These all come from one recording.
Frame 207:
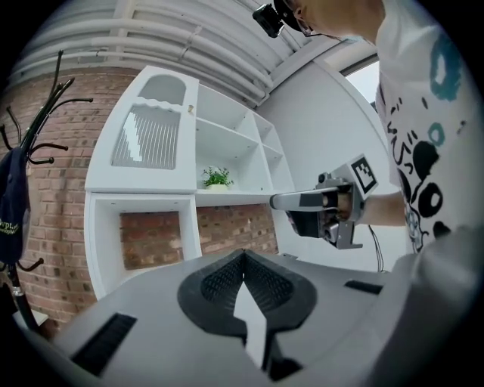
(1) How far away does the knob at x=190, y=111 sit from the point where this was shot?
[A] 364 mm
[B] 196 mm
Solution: A
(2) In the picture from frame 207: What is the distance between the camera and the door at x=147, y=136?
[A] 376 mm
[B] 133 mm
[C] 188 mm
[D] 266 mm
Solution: D
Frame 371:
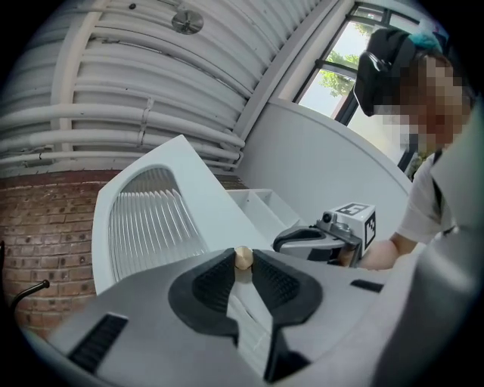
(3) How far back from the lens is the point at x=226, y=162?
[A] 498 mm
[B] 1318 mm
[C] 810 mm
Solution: B
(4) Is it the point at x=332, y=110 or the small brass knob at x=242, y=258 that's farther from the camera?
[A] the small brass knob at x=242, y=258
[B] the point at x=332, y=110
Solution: B
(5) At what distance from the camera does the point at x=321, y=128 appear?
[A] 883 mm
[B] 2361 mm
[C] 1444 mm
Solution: A
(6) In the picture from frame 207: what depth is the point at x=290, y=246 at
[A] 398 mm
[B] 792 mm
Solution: B
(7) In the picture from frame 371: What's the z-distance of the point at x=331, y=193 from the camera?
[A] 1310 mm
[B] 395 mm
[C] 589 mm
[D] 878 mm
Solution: D
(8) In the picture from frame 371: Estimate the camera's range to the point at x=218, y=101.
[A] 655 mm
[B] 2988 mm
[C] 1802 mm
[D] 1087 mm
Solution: D
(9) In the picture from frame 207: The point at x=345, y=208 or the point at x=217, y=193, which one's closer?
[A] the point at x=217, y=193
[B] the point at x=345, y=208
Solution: B
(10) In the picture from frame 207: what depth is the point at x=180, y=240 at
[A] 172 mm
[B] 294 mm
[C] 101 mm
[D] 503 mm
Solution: D
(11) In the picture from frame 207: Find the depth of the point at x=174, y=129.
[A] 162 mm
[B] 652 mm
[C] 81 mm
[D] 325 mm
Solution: D
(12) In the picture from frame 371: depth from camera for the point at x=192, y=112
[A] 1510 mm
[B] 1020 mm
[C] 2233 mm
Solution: B
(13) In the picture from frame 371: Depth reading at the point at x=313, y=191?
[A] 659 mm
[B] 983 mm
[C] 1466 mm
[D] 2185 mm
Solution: B
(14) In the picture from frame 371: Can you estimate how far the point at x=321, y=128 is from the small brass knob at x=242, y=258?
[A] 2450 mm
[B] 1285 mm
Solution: B
